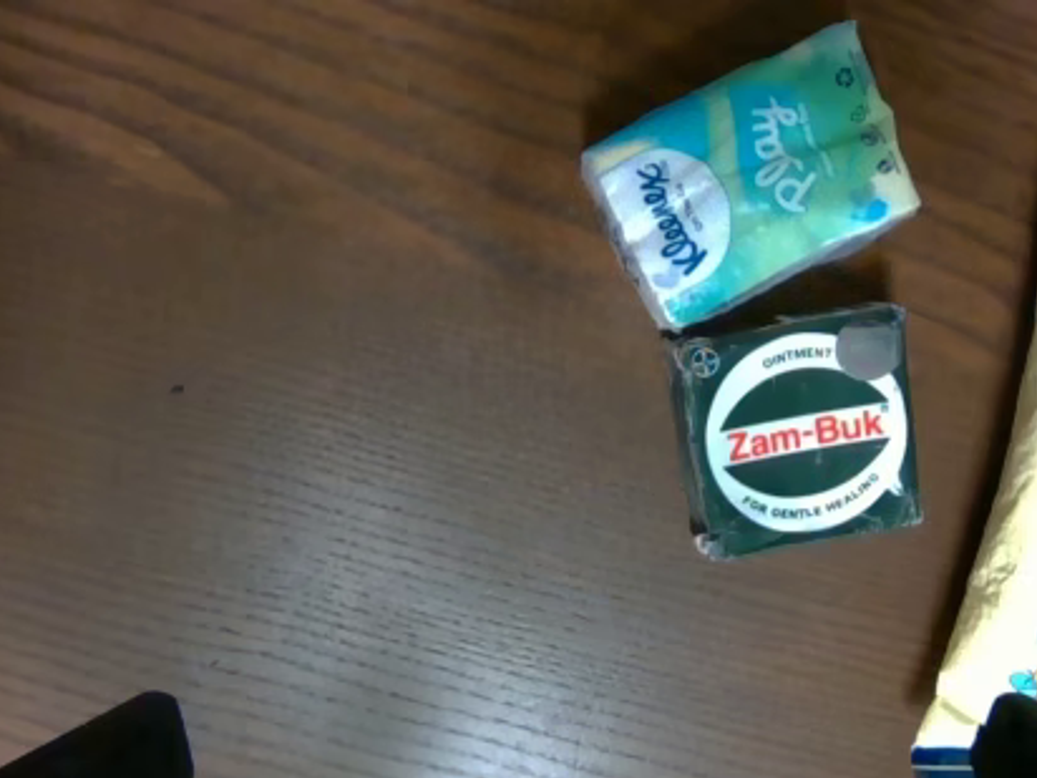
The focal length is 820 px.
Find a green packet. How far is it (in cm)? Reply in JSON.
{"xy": [751, 180], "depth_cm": 20.3}
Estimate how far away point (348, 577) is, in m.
0.254
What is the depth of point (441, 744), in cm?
26.6
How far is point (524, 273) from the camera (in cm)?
23.8
